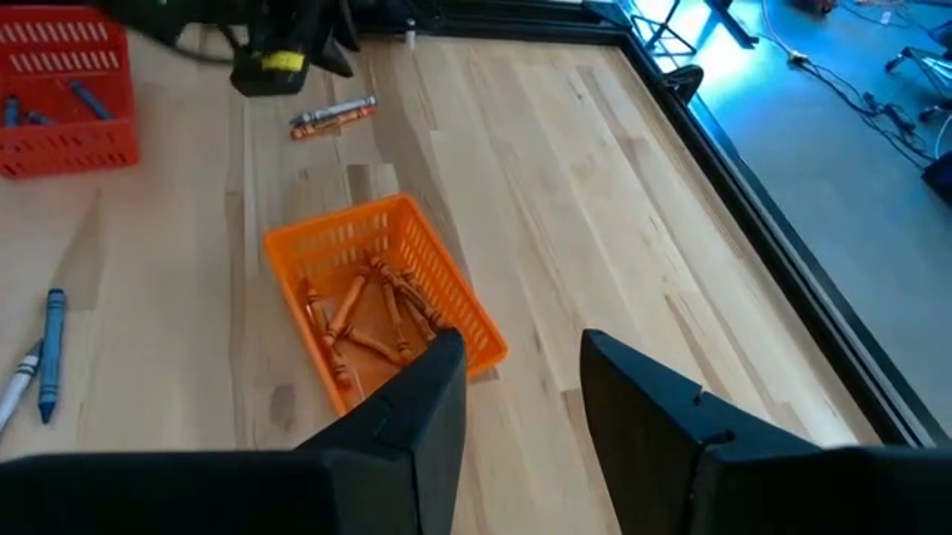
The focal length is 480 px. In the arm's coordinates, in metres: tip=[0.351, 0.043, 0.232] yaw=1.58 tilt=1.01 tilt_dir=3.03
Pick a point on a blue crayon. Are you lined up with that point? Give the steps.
Blue crayon: pixel (57, 296)
Spot straight below the gripper: (429, 522)
Error right in the image ≈ -0.262 m
Error up in the image ≈ 0.123 m
Image right, in the arm's axes = (cos(yaw), sin(yaw)) = (cos(1.58), sin(1.58)) = (-0.009, 1.000)
Image up, in the arm's axes = (-sin(yaw), cos(yaw)) = (-1.000, -0.009)
Move = error right * image right + error up * image up = -0.262 * (-0.009, 1.000) + 0.123 * (-1.000, -0.009) = (-0.121, -0.263) m
Target = tip + move = (0.351, 0.043) + (-0.121, -0.263) = (0.230, -0.220) m
Length of the move = sqrt((-0.121)^2 + (-0.263)^2) = 0.289 m
Lined up (within 0.02 m)? 0.289 >= 0.02, so no
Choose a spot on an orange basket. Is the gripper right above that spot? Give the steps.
Orange basket: pixel (316, 250)
Spot straight below the gripper: (429, 522)
Error right in the image ≈ -0.100 m
Error up in the image ≈ 0.173 m
Image right, in the arm's axes = (cos(yaw), sin(yaw)) = (cos(1.58), sin(1.58)) = (-0.009, 1.000)
Image up, in the arm's axes = (-sin(yaw), cos(yaw)) = (-1.000, -0.009)
Move = error right * image right + error up * image up = -0.100 * (-0.009, 1.000) + 0.173 * (-1.000, -0.009) = (-0.172, -0.102) m
Target = tip + move = (0.351, 0.043) + (-0.172, -0.102) = (0.179, -0.059) m
Length of the move = sqrt((-0.172)^2 + (-0.102)^2) = 0.200 m
Lined up (within 0.02 m)? 0.200 >= 0.02, so no
